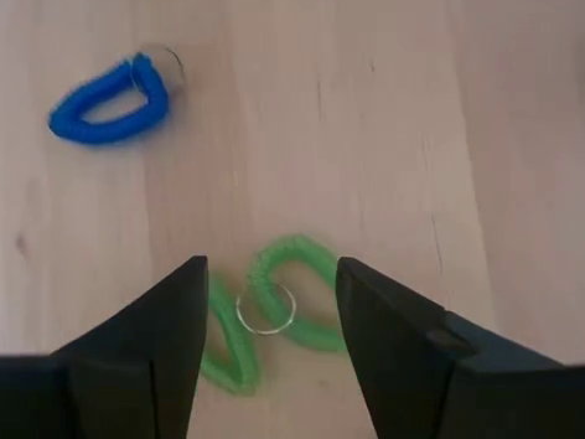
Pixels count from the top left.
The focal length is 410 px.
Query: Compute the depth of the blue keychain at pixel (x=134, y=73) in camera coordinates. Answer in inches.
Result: 7.2 inches
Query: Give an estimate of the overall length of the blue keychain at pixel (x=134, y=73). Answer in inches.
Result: 2.1 inches
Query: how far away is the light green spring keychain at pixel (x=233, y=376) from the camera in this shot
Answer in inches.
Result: 6.8 inches
